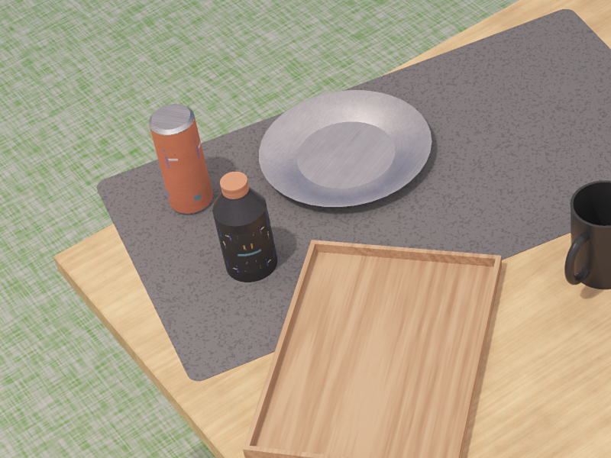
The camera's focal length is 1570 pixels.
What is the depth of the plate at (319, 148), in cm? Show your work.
Actual span ≈ 20.8 cm
Opposite edges: (260, 148), (430, 148)
Span in pixels = 430 - 260 = 170 px
Distance from the camera = focal length * actual span / span in pixels = 1570 * 20.8 / 170 = 192.1 cm
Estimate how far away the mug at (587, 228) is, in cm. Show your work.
Actual span ≈ 11.2 cm
Opposite edges: (587, 183), (587, 285)
Span in pixels = 285 - 183 = 102 px
Distance from the camera = focal length * actual span / span in pixels = 1570 * 11.2 / 102 = 172.4 cm
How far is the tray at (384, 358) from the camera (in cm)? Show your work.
Actual span ≈ 22.1 cm
Opposite edges: (279, 337), (477, 378)
Span in pixels = sqrt((477 - 279)^2 + (378 - 337)^2) = 202 px
Distance from the camera = focal length * actual span / span in pixels = 1570 * 22.1 / 202 = 171.8 cm
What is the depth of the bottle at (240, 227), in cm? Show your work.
Actual span ≈ 5.8 cm
Opposite edges: (218, 232), (269, 221)
Span in pixels = sqrt((269 - 218)^2 + (232 - 221)^2) = 52 px
Distance from the camera = focal length * actual span / span in pixels = 1570 * 5.8 / 52 = 175.1 cm
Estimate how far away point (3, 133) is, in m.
3.02
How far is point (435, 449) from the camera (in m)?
1.57
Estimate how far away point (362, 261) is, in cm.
177.2
